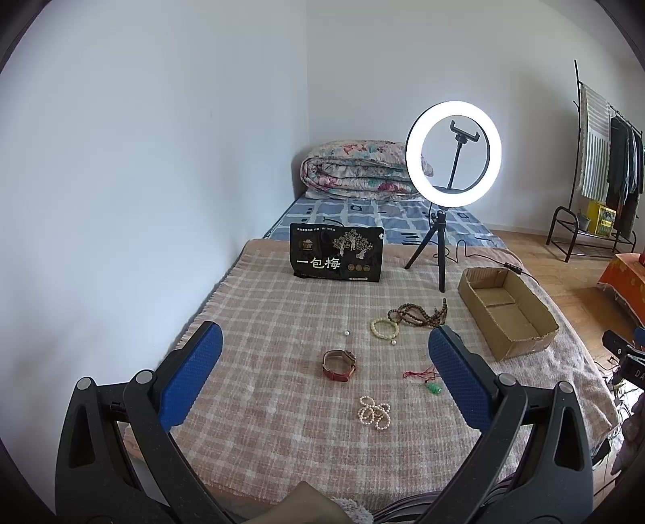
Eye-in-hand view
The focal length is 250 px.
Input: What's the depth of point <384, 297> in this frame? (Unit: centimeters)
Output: 58.0 centimeters
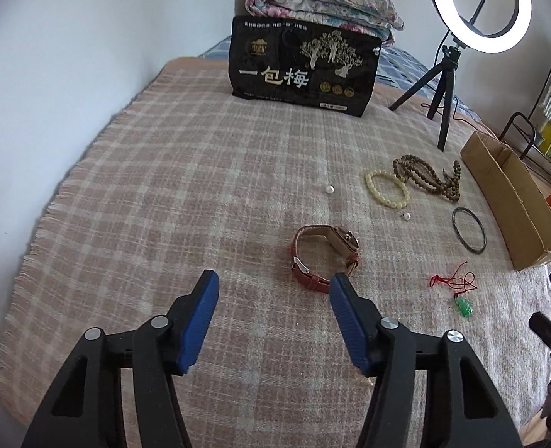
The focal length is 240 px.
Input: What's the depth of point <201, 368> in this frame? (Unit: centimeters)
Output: 14.8 centimeters
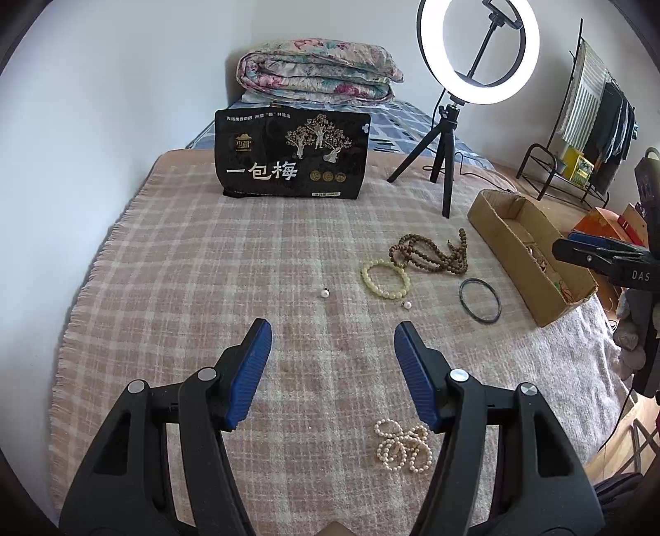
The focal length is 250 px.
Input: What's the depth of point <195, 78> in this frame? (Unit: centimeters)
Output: 54.0 centimeters
